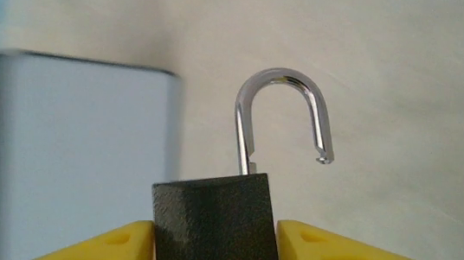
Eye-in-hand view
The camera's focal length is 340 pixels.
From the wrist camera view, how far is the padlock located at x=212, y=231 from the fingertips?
0.9 cm.
